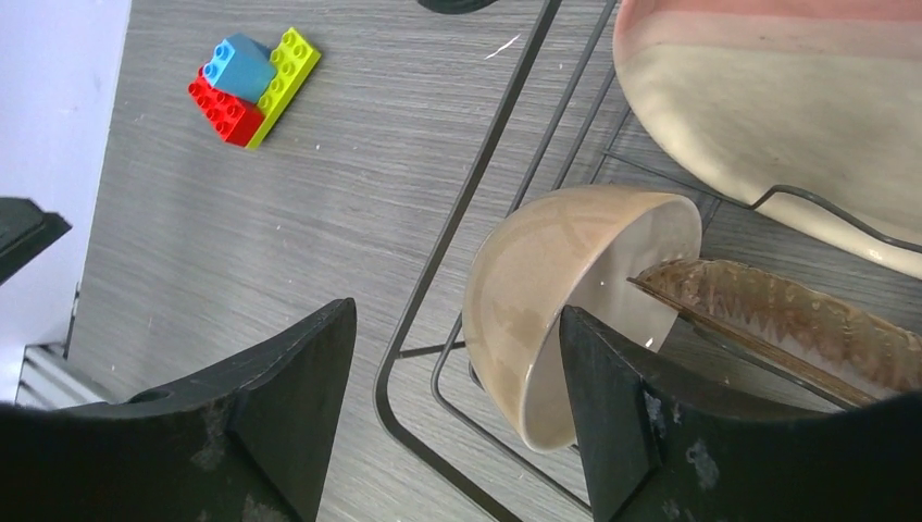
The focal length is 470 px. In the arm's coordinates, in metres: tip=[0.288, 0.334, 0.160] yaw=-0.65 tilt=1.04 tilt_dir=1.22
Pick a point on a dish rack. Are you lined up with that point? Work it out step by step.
Dish rack: at (418, 296)
Spot straight below the gripper: (487, 313)
Error right in the picture ≈ -0.035 m
Error up in the picture ≈ 0.006 m
Picture right, in the arm's axes = (cos(yaw), sin(yaw)) = (cos(-0.65), sin(-0.65)) = (0.796, -0.605)
Picture up, in the arm's axes = (-sin(yaw), cos(yaw)) = (0.605, 0.796)
Move = error right * picture right + error up * picture up = -0.035 * (0.796, -0.605) + 0.006 * (0.605, 0.796) = (-0.024, 0.026) m
Target = tip + move = (0.288, 0.334) + (-0.024, 0.026) = (0.264, 0.360) m
Distance to move = sqrt((-0.024)^2 + 0.026^2) = 0.035 m
Lined up (within 0.02 m)? 0.035 >= 0.02, so no
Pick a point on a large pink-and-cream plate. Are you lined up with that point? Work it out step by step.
Large pink-and-cream plate: at (773, 84)
Spot straight below the gripper: (487, 313)
Error right in the picture ≈ 0.094 m
Error up in the picture ≈ 0.071 m
Picture right, in the arm's axes = (cos(yaw), sin(yaw)) = (cos(-0.65), sin(-0.65)) = (0.796, -0.605)
Picture up, in the arm's axes = (-sin(yaw), cos(yaw)) = (0.605, 0.796)
Move = error right * picture right + error up * picture up = 0.094 * (0.796, -0.605) + 0.071 * (0.605, 0.796) = (0.118, 0.000) m
Target = tip + move = (0.288, 0.334) + (0.118, 0.000) = (0.406, 0.334) m
Distance to move = sqrt(0.118^2 + 0.000^2) = 0.118 m
Lined up (within 0.02 m)? 0.118 >= 0.02, so no
